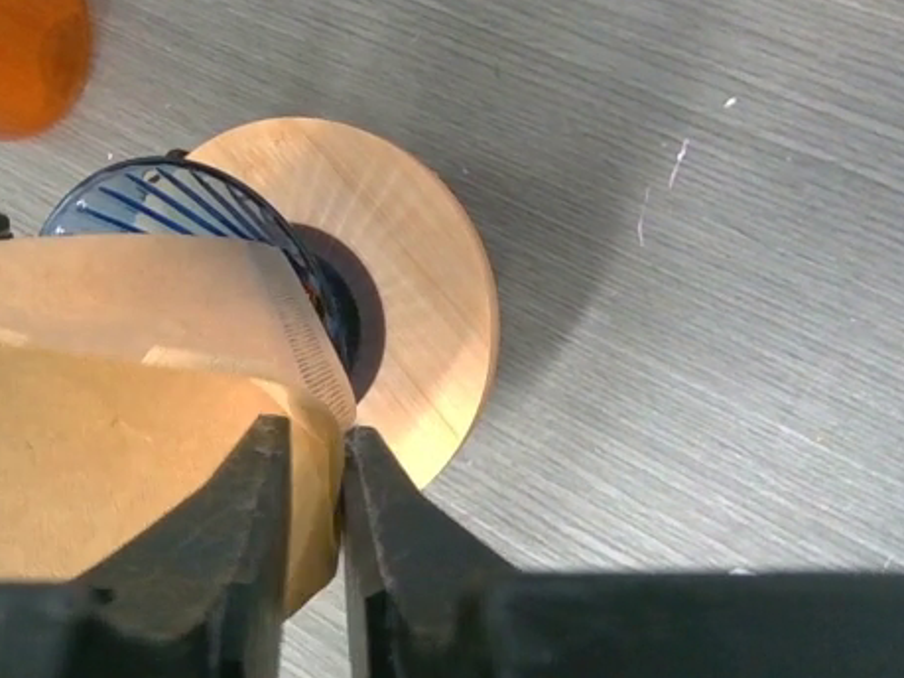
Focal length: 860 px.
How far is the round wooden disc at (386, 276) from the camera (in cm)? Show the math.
True span ≈ 9.8 cm
Edge pixels: (287, 119), (475, 418)
Span in the image = √((475 - 287)² + (418 - 119)²) = 353 px
Distance = focal length × true span / span in the image = 860 × 9.8 / 353 = 23.9 cm
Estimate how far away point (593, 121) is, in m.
0.299
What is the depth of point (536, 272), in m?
0.313
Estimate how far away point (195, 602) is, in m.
0.072
